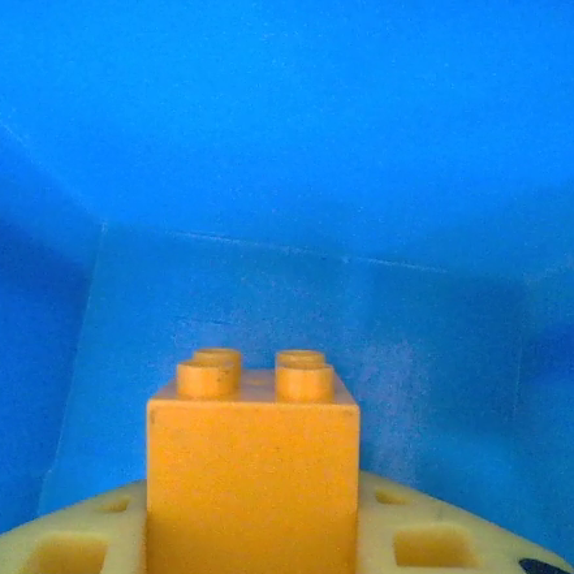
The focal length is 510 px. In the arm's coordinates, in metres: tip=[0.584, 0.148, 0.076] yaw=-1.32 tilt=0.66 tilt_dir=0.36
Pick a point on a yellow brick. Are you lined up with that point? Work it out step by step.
Yellow brick: at (254, 469)
Going straight down, the gripper lands at: (248, 505)
Gap right in the picture ≈ 0.002 m
Gap up in the picture ≈ 0.009 m
Picture right, in the arm's axes = (cos(yaw), sin(yaw)) = (cos(-1.32), sin(-1.32)) = (0.248, -0.969)
Picture up, in the arm's axes = (-sin(yaw), cos(yaw)) = (0.969, 0.248)
Move = gap right × picture right + gap up × picture up = 0.002 × (0.248, -0.969) + 0.009 × (0.969, 0.248) = (0.009, 0.000) m
Goal = tip + move = (0.584, 0.148) + (0.009, 0.000) = (0.593, 0.148) m
Distance to move = √(0.009² + 0.000²) = 0.009 m
Lined up (within 0.02 m)? 0.009 < 0.02, so yes
